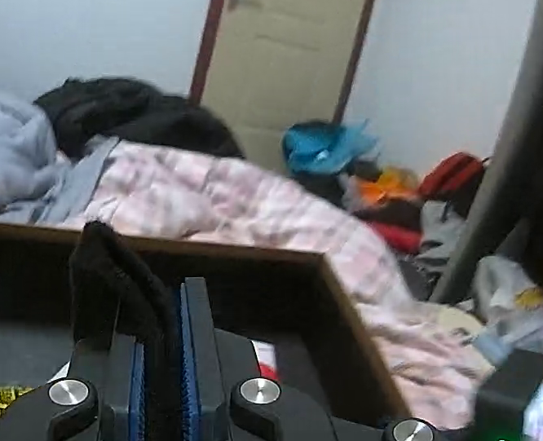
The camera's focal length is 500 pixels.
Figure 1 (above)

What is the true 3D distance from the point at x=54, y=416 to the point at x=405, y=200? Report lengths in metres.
Best guess: 1.94 m.
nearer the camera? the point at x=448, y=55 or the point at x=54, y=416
The point at x=54, y=416 is in front.
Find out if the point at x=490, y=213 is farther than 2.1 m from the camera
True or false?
false
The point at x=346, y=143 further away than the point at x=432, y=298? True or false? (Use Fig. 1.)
true
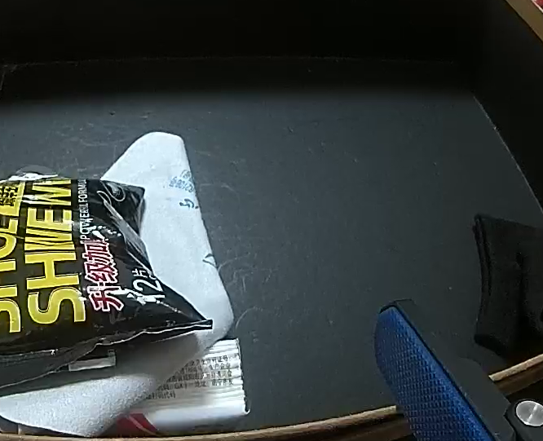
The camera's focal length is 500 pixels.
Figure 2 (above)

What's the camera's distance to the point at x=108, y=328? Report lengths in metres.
Roughly 0.12 m.
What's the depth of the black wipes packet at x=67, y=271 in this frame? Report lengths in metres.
The camera is 0.12 m from the black wipes packet at x=67, y=271.
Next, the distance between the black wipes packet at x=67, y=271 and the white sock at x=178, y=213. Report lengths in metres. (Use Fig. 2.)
It's about 0.09 m.
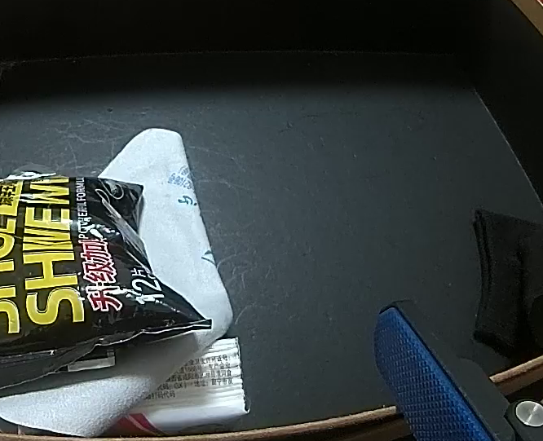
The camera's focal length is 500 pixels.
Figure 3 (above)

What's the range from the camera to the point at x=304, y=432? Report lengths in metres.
About 0.11 m.
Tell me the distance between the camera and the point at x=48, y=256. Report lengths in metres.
I'd estimate 0.13 m.
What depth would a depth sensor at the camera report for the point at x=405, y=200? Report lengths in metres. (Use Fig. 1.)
1.92 m from the camera.
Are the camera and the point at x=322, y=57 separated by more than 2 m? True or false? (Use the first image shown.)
true
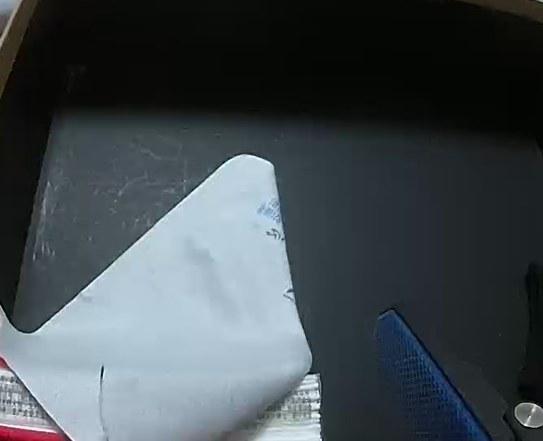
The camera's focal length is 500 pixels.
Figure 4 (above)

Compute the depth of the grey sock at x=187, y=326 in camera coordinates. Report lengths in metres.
About 0.19 m from the camera.
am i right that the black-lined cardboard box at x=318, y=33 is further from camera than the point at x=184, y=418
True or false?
true
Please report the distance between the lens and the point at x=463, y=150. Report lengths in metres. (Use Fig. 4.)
I'd estimate 0.29 m.
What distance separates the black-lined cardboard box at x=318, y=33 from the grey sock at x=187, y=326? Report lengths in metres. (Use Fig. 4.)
Best guess: 0.17 m.
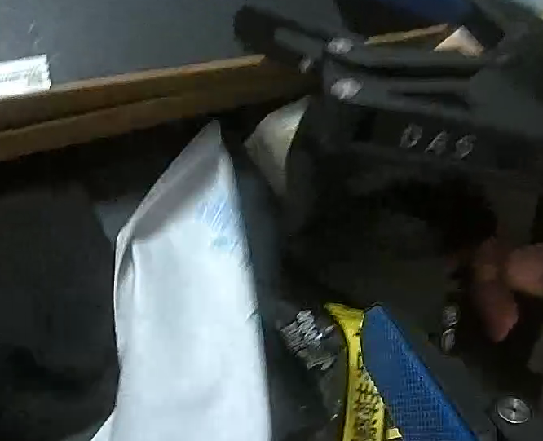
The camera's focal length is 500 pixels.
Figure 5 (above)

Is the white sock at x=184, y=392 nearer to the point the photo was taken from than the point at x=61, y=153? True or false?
true
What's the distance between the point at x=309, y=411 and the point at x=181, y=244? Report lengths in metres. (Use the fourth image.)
The distance is about 0.10 m.
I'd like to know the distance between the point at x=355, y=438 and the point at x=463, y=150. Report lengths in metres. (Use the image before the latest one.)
Around 0.19 m, point to point.
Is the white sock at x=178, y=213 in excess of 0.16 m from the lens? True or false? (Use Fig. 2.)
true
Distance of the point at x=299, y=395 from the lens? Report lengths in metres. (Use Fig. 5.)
It's 0.17 m away.
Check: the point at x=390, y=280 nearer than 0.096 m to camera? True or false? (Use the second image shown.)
false
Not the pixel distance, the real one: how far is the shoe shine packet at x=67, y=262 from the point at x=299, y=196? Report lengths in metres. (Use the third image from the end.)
~0.13 m
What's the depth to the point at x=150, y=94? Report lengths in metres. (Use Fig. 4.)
Looks like 0.26 m.
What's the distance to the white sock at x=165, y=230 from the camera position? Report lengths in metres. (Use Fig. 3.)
0.21 m or so.
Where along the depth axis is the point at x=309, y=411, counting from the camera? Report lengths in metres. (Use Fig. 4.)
Its depth is about 0.13 m.
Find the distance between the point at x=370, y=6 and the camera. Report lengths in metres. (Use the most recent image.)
I'd estimate 0.29 m.
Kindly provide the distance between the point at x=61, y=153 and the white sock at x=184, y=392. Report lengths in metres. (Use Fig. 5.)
They're about 0.10 m apart.
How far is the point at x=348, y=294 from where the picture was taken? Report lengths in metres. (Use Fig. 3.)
Estimated at 0.21 m.
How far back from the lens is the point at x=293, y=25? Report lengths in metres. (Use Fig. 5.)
0.16 m from the camera.
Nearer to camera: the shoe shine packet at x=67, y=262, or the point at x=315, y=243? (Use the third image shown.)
Should be the shoe shine packet at x=67, y=262.
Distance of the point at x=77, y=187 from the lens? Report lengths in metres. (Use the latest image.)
0.18 m from the camera.
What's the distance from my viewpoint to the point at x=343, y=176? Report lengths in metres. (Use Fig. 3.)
0.25 m from the camera.
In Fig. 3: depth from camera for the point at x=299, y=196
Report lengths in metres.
Estimated at 0.24 m.
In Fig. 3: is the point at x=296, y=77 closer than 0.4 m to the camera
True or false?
true
